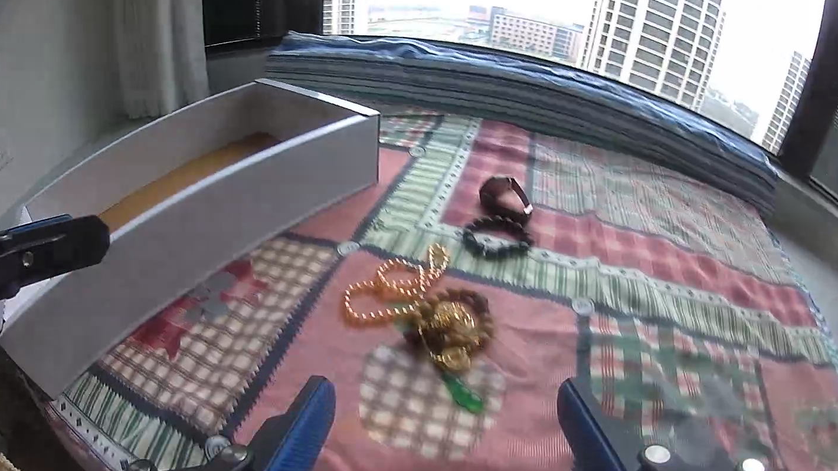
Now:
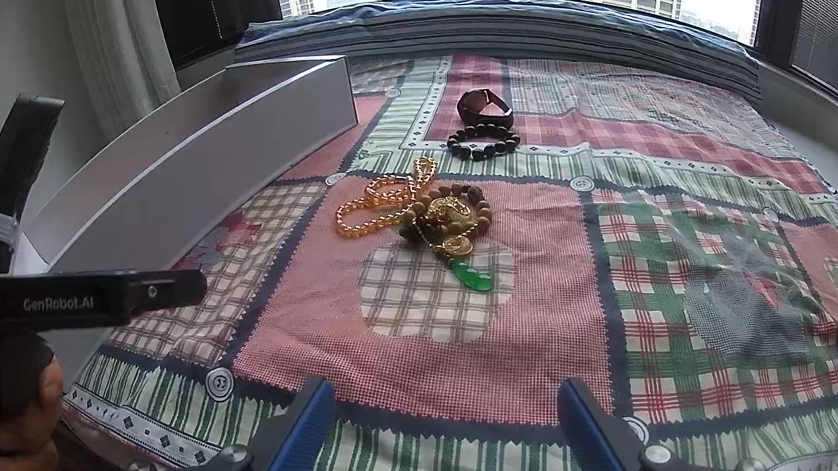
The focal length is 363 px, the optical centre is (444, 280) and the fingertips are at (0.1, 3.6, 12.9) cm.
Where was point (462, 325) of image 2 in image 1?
[449, 445]
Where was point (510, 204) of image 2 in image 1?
[511, 320]
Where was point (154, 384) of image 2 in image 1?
[153, 433]
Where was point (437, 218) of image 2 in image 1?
[442, 327]
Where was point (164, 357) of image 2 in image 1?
[164, 408]
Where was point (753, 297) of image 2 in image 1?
[712, 445]
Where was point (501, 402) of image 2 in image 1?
out of view
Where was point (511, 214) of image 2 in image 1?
[511, 332]
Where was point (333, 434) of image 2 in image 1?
out of view
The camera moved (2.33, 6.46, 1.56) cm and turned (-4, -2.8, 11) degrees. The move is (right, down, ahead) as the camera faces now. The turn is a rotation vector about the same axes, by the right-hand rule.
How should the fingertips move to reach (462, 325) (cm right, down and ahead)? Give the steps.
Same point in image 1: (449, 445)
Lens distortion: too large to triangulate
Depth by eye: about 22.1 cm
Right of the camera = (x - centre x) * depth / focal length = (462 - 444) * 22.1 / 363 = 1.1 cm
Down from the camera = (y - centre y) * depth / focal length = (325 - 280) * 22.1 / 363 = 2.7 cm
Offset = (right, down, depth) - fingertips = (1.1, 2.7, 22.1) - (0.1, 3.6, 12.9) = (1.0, -0.9, 9.2) cm
Between the fingers? no
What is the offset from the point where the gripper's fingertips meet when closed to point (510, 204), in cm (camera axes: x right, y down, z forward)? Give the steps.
Same point in image 1: (511, 320)
Lens distortion: small
With the camera's turn undone = (511, 320) rotated by (4, 2.8, -11) degrees = (533, 280)
Parallax in y = 280 - 204 = 76 px
Pixels from centre = 280 - 280 = 0 px
Depth = (focal length * move down - pixels from centre * move ahead) / parallax = (363 * 6.46 - 0 * 1.56) / 76 = (2344.98 - 0) / 76 = 2344.98 / 76 = 30.9 cm
Right of the camera: about 5.7 cm
Down from the camera: about -6.6 cm
Offset = (right, down, depth) - fingertips = (5.7, -6.6, 30.9) - (0.1, 3.6, 12.9) = (5.6, -10.2, 18.0) cm
Between the fingers? no
